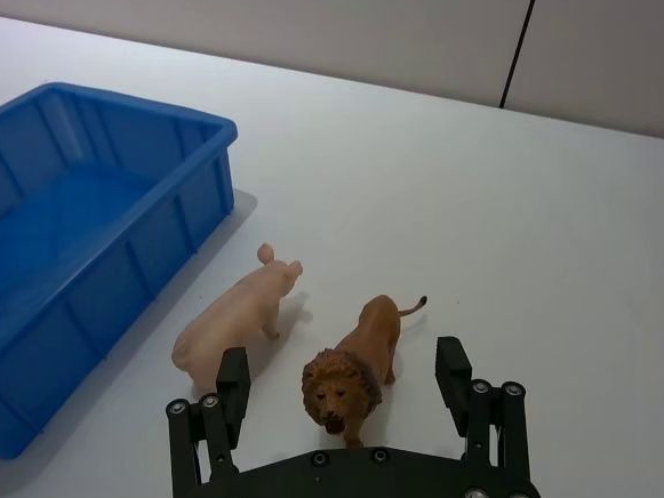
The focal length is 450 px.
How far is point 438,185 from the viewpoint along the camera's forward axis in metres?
0.39

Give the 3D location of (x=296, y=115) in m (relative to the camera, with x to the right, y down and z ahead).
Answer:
(-0.037, -0.141, 0.472)

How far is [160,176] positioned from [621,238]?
370 mm

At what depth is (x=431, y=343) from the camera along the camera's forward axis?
275 millimetres

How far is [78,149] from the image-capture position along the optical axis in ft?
1.27

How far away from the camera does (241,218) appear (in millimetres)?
355

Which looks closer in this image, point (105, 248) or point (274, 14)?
point (105, 248)

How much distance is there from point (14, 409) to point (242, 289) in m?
0.12

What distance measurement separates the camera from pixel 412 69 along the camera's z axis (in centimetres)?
50.7

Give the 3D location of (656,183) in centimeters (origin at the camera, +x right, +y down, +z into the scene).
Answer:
(28.7, -5.8, 39.4)

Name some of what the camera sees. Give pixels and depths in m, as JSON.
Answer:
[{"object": "pink doll", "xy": [234, 326], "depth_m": 0.227}, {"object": "box", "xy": [138, 105], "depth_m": 0.336}, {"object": "brown doll", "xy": [366, 344], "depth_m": 0.215}, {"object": "white worktop", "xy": [480, 194], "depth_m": 0.380}]

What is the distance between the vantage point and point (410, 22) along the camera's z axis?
0.47 metres

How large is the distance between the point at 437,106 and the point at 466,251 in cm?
22.5

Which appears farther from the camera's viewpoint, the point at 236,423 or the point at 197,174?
the point at 197,174

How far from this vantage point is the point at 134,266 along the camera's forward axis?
26.3 centimetres

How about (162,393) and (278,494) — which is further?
(162,393)

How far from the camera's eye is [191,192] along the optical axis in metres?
0.29

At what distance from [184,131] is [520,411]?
0.955 ft
